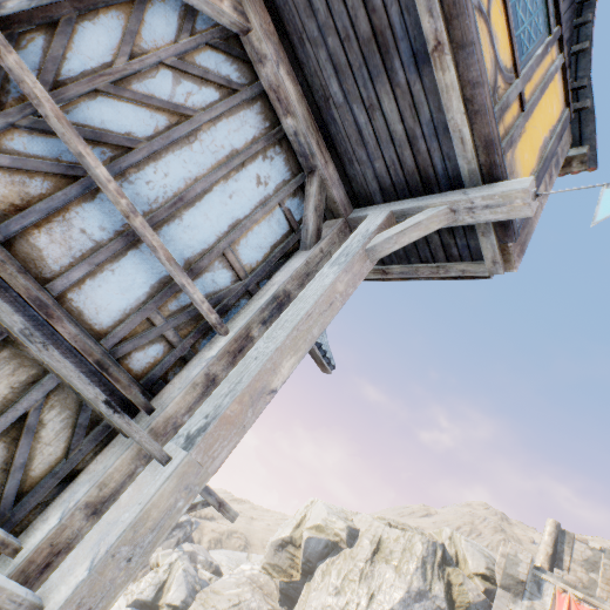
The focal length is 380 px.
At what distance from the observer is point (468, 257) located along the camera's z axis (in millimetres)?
3865

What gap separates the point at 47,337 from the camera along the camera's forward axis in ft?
8.28

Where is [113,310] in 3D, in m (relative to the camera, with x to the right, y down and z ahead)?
(-1.46, 0.04, 2.86)

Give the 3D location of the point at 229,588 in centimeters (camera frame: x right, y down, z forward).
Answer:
(-660, 2475, 3285)

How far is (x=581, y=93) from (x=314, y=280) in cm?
530

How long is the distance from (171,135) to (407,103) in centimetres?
200

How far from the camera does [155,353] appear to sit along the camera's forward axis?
10.2ft

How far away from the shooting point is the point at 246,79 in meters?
3.65

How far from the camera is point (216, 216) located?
346 cm

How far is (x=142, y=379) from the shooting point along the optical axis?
3.02 meters

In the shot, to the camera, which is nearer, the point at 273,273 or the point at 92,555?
the point at 92,555

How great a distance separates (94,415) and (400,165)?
11.1 ft

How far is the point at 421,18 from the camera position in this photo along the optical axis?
8.88ft

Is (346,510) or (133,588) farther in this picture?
(346,510)

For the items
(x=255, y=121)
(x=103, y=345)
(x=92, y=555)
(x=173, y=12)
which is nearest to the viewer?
(x=92, y=555)

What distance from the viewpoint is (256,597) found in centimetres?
3179

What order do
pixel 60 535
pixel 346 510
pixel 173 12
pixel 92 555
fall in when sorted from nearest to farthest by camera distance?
pixel 92 555 < pixel 60 535 < pixel 173 12 < pixel 346 510

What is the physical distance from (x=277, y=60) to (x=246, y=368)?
278 centimetres

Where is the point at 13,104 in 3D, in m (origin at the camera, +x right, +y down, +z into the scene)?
(-1.86, -1.28, 2.40)

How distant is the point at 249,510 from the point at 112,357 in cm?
8852

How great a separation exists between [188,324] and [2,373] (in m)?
1.30

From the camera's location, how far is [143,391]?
2987 mm

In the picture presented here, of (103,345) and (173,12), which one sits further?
(173,12)
